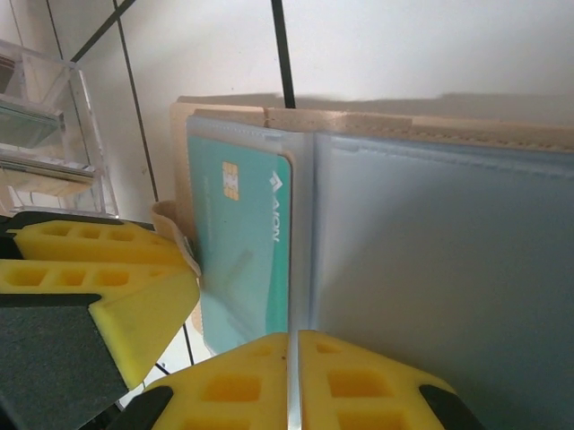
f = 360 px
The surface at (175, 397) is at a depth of 2.4 in.
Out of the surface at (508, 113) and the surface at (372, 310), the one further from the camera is the surface at (372, 310).
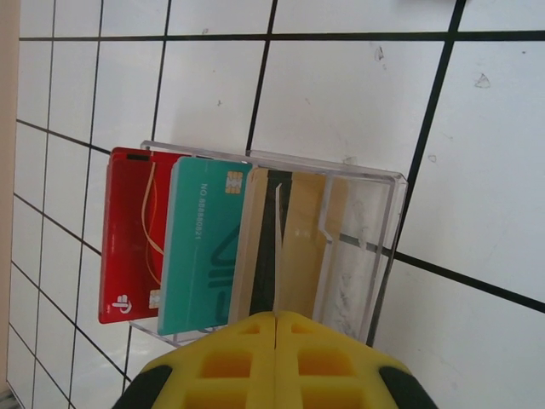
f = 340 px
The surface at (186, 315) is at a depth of 6.5 in.
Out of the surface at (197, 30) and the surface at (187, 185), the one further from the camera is the surface at (197, 30).
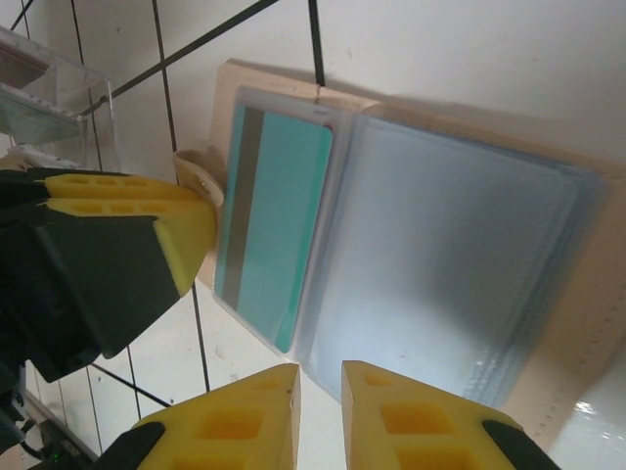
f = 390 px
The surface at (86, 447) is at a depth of 15.2 in.
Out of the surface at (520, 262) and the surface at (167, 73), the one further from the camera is the surface at (167, 73).
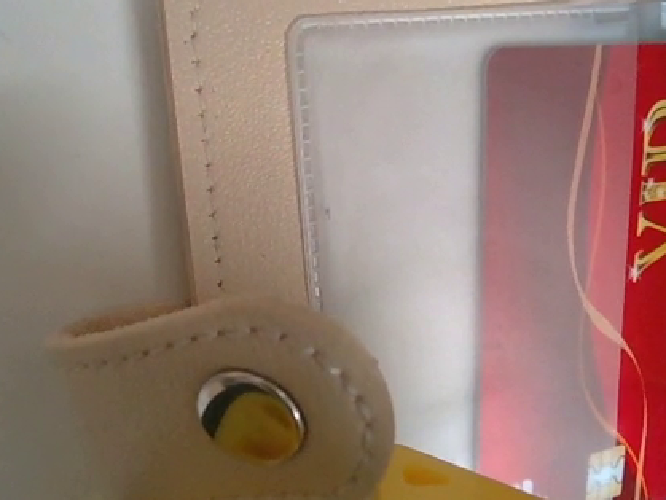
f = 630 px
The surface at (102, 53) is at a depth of 2.8 in.
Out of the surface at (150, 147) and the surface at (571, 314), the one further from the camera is the surface at (571, 314).
